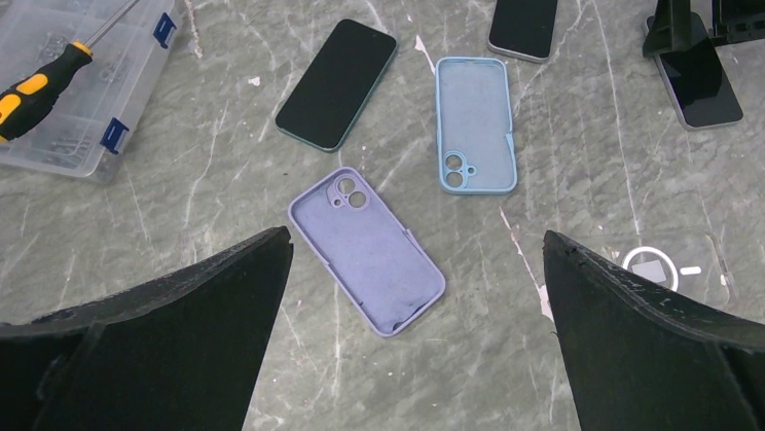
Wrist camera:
Q1. Going 150mm along the direction the fingers point: short of the purple case @ <380, 266> still?
A1. no

Q2. Going 620mm along the direction the fingers point: short of the light blue phone case @ <474, 112> still?
A2. no

Q3. Going 460mm along the direction the fingers point: short of the screwdriver still?
A3. no

Q4. Give the horizontal offset in the image from the fingertips to the purple case @ <380, 266>. [mm]
A4. left 41

Q5. How far across, left or right, is the light blue phone case @ <474, 112> from the jaws, in mm?
A5. right 47

Q6. How far left/right must the TCP travel to sit in line with the screwdriver, in mm?
A6. left 328

